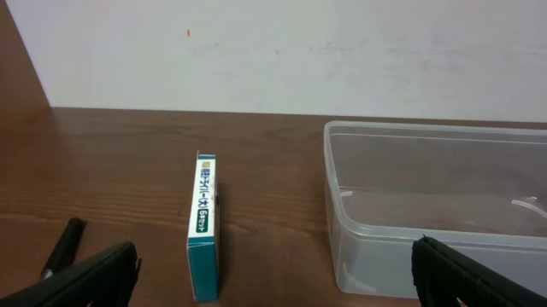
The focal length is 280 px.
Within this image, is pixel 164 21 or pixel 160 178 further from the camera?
pixel 164 21

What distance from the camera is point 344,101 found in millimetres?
590

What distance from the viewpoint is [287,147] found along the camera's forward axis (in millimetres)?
496

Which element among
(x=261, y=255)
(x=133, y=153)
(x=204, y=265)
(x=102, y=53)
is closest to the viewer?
(x=204, y=265)

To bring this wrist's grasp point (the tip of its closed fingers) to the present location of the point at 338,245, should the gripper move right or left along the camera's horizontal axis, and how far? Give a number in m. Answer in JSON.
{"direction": "right", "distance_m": 0.055}

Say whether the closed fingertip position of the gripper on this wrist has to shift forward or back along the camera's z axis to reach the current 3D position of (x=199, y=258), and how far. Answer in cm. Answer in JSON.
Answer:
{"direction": "forward", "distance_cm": 12.6}

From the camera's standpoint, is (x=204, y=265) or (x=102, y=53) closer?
(x=204, y=265)

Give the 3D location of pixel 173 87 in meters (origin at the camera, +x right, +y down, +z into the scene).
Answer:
(-0.222, -0.145, 0.604)

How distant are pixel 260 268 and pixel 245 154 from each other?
0.225 meters

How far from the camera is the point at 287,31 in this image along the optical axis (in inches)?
20.70

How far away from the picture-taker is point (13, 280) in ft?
0.875

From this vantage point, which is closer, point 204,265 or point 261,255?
point 204,265

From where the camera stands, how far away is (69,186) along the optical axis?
39.2 cm

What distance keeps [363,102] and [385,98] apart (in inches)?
1.79

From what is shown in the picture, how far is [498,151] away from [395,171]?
11.7 cm

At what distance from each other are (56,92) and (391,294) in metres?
0.765

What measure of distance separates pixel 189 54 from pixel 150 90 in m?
0.129

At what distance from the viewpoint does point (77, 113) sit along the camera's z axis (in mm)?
612

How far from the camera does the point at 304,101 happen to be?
59.8 cm

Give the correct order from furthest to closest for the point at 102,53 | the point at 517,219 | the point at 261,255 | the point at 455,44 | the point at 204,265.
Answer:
the point at 102,53 > the point at 455,44 > the point at 517,219 > the point at 261,255 > the point at 204,265

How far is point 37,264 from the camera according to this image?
28.2 centimetres

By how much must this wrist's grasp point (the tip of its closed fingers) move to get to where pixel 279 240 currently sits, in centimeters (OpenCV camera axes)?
(0.6, 6.5, 22.1)

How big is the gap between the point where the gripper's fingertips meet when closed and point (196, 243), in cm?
13.9

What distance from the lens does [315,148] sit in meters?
0.498

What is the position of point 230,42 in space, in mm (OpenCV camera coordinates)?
(-89, -220, 545)

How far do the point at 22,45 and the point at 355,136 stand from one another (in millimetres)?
700

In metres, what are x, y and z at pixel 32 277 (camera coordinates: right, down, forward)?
(-0.238, 0.122, 0.270)
